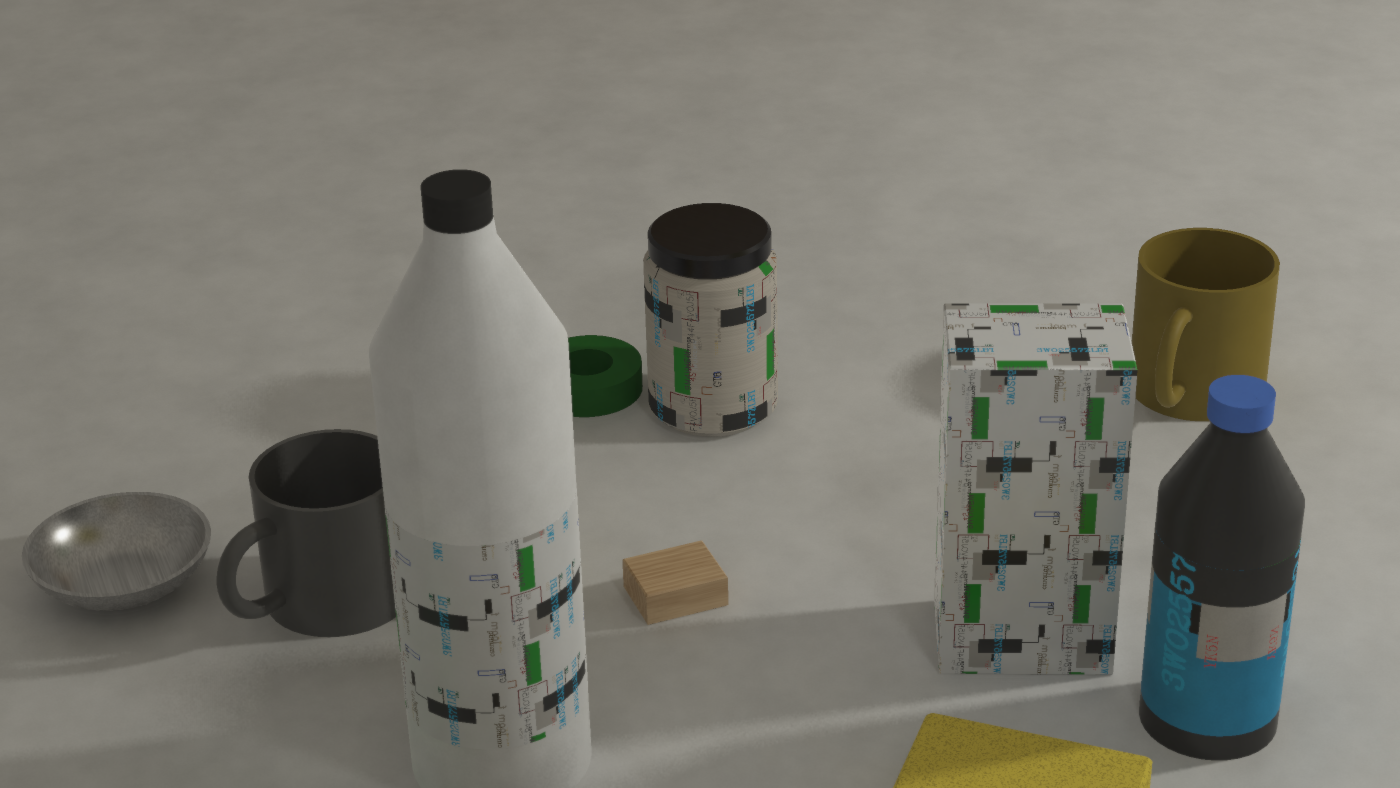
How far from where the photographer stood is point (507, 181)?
1760 mm

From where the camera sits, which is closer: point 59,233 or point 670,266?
point 670,266

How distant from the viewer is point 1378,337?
1.54 m

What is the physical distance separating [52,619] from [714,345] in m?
0.40

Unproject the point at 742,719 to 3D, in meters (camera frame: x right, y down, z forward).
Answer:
(0.021, 0.162, 1.228)

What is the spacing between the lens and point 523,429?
1.07 meters

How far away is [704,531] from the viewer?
137.2cm

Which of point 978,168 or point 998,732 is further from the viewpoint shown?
point 978,168

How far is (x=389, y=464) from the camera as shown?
1.09 meters

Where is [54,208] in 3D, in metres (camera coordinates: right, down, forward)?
(-0.456, -0.131, 1.739)

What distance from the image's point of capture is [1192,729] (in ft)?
3.90

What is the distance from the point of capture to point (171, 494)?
141.7cm

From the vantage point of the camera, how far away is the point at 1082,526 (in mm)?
1206

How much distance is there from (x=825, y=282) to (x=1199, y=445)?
512mm

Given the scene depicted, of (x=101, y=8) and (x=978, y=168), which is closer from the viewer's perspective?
(x=978, y=168)

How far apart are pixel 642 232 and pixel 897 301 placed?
0.20m

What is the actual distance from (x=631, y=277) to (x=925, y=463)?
0.29 meters
